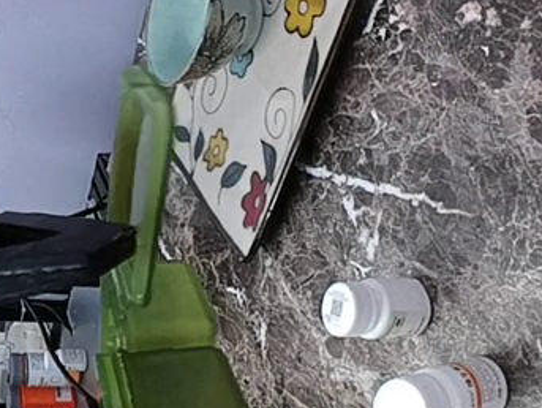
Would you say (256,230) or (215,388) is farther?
(256,230)

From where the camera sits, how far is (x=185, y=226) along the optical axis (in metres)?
0.503

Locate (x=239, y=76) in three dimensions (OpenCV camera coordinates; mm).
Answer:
(-24, -101, 421)

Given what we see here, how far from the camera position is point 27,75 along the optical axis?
0.660 m

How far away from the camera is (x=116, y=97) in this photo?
2.404 feet

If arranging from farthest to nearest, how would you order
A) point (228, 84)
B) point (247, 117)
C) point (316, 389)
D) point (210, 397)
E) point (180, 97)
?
point (180, 97)
point (228, 84)
point (247, 117)
point (316, 389)
point (210, 397)

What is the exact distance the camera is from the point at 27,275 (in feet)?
0.281

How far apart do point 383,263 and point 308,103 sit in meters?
0.106

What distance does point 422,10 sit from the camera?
27.5cm

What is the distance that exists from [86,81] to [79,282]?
677mm

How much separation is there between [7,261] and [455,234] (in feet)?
0.711

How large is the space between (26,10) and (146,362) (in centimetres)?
65.9

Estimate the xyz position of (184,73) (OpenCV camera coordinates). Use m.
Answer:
(-0.059, -0.089, 0.361)

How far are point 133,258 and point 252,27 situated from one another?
0.311m

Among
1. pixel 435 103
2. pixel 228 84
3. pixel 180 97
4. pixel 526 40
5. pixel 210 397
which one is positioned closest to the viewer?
pixel 210 397

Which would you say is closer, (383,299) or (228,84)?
(383,299)

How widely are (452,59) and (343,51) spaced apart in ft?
0.289

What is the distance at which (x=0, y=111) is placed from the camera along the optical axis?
2.191ft

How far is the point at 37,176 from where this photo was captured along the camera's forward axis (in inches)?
29.23

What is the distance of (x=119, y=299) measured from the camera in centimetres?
10.0

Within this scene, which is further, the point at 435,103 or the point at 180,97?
the point at 180,97

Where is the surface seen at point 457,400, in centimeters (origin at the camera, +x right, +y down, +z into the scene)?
(7.6, 7.8, 19.9)

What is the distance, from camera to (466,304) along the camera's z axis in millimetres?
245
